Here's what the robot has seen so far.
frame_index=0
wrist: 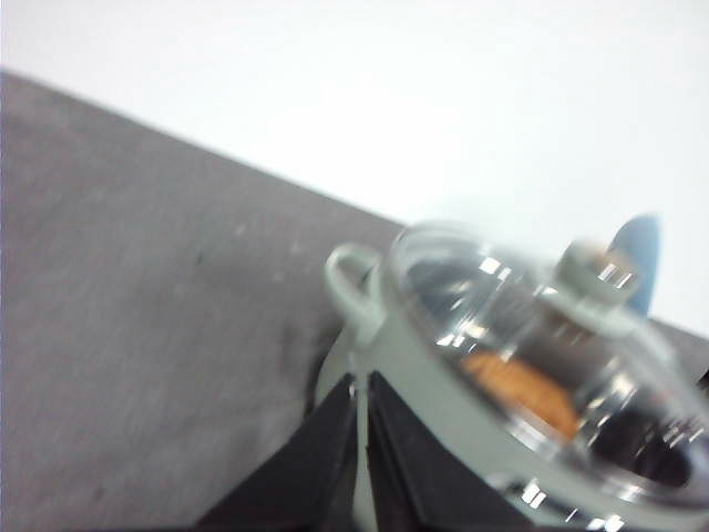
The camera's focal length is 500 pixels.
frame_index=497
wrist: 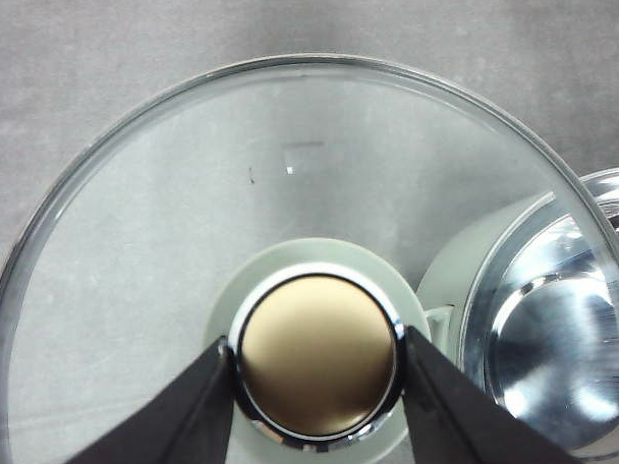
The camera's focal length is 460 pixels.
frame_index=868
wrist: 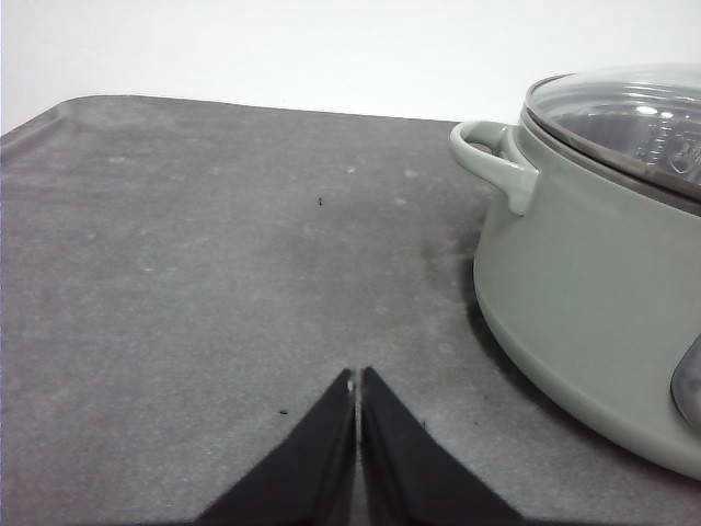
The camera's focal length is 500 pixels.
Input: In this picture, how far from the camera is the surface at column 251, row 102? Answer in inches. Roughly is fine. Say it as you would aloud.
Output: twenty-eight inches
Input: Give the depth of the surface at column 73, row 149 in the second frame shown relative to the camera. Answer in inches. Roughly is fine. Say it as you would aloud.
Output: sixteen inches
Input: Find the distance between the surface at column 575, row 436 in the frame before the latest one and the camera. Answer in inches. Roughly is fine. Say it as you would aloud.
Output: thirteen inches
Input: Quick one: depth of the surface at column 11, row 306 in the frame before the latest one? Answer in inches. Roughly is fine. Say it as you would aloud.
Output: seven inches
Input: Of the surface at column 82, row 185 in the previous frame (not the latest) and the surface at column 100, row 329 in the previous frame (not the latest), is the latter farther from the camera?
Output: yes
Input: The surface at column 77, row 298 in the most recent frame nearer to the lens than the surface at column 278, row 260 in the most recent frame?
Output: yes
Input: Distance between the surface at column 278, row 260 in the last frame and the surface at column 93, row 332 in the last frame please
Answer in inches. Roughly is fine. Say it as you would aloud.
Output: five inches
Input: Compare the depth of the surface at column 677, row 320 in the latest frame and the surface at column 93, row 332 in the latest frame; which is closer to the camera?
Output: the surface at column 677, row 320 in the latest frame
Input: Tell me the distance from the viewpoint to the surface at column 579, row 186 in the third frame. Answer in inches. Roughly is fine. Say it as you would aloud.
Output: eight inches
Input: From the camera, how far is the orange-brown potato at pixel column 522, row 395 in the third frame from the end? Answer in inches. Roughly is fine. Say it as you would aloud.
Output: thirteen inches
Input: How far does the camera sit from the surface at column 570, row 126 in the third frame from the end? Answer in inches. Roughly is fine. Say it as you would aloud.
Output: thirty inches
